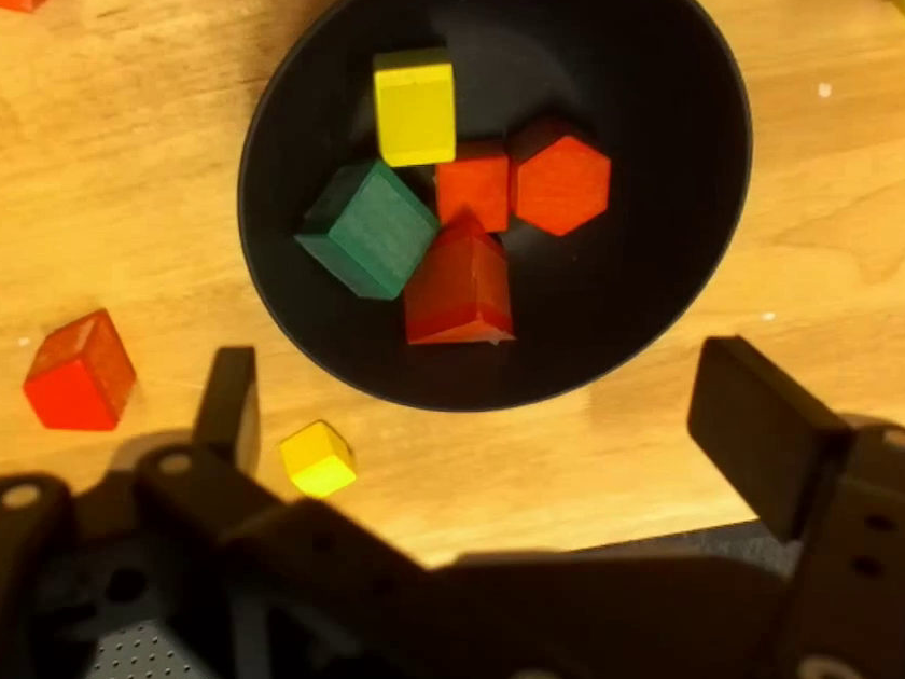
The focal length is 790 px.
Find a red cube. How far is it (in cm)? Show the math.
Pixel: (473, 191)
Edge pixels: (436, 186), (509, 186)
Apparent size = 509 - 436 = 73 px
True size ~ 2.8 cm
Depth = focal length * true size / apparent size = 790 * 2.8 / 73 = 30.3 cm
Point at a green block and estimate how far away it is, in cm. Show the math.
Pixel: (380, 229)
Edge pixels: (323, 189), (416, 268)
Apparent size = sqrt((416 - 323)**2 + (268 - 189)**2) = 122 px
True size ~ 4.6 cm
Depth = focal length * true size / apparent size = 790 * 4.6 / 122 = 29.8 cm
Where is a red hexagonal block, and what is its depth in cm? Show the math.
Pixel: (560, 186)
Edge pixels: (559, 119), (559, 235)
Apparent size = 235 - 119 = 116 px
True size ~ 4.3 cm
Depth = focal length * true size / apparent size = 790 * 4.3 / 116 = 29.3 cm
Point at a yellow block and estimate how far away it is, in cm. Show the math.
Pixel: (417, 115)
Edge pixels: (409, 51), (421, 165)
Apparent size = sqrt((421 - 409)**2 + (165 - 51)**2) = 115 px
True size ~ 3.8 cm
Depth = focal length * true size / apparent size = 790 * 3.8 / 115 = 26.1 cm
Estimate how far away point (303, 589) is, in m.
0.081
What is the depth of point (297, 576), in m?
0.082
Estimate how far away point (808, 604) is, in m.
0.077
